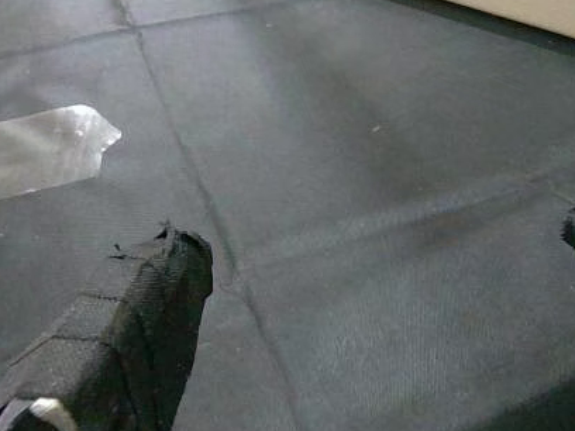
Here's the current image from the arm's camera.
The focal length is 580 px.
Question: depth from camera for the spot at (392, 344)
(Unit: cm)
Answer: around 15.9 cm

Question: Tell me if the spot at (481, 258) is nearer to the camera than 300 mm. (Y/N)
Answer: Y

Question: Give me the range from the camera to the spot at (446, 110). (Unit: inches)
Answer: around 9.2 in

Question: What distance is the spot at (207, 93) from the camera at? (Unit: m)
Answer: around 0.258 m

